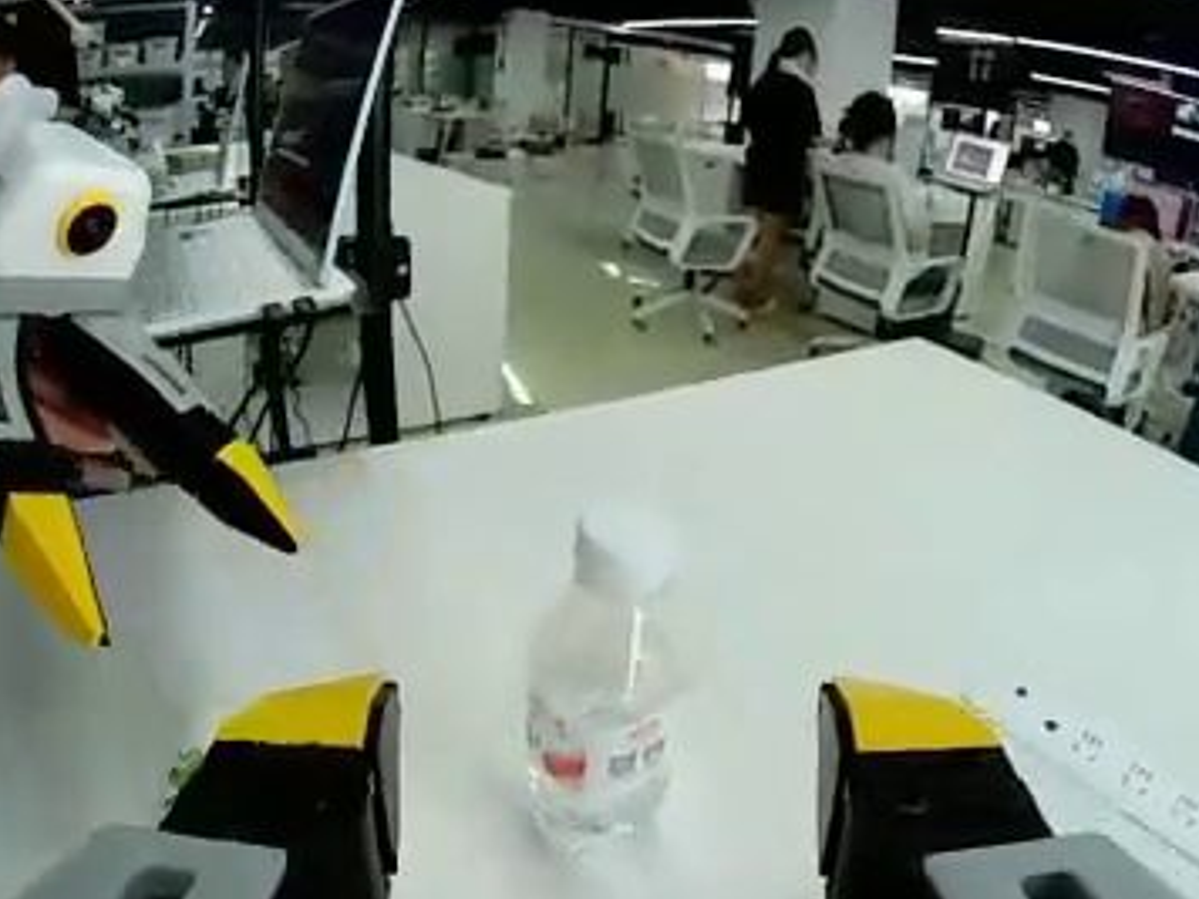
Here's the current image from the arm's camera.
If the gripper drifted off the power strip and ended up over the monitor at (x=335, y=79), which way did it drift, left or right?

left

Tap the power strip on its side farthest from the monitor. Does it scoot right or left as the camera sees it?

left

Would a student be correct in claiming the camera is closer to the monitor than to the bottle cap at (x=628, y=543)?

no

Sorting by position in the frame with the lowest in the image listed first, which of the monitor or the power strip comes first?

the power strip

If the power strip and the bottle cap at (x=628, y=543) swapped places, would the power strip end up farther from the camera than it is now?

no

